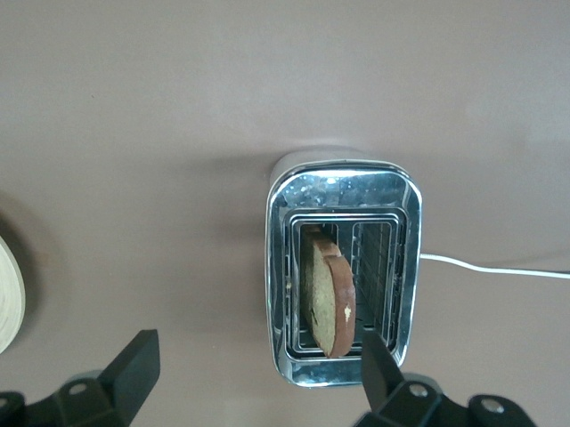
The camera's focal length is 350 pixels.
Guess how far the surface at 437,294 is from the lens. Approximately 56.1 cm
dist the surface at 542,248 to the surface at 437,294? Approximately 18.1 cm
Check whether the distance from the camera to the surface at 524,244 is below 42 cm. No
